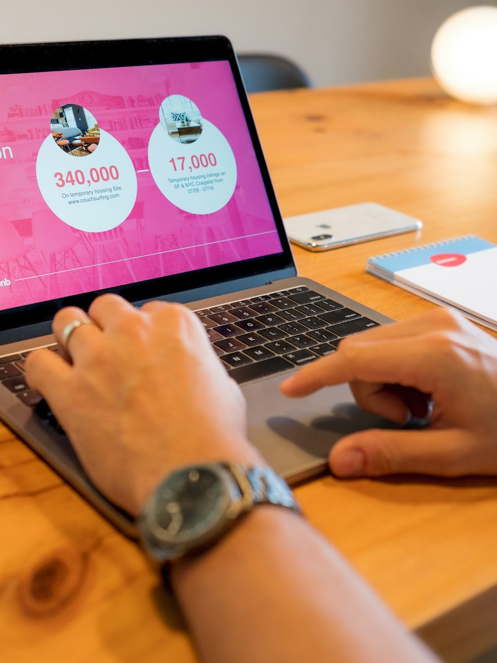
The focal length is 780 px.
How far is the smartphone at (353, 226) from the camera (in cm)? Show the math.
Edges: (289, 239), (409, 215)
Real size across the line of sight ≈ 15.6 cm
Size in pixels = sqrt((409 - 289)^2 + (239 - 215)^2) = 122 px
Depth = focal length * real size / size in pixels = 780 * 15.6 / 122 = 99.7 cm
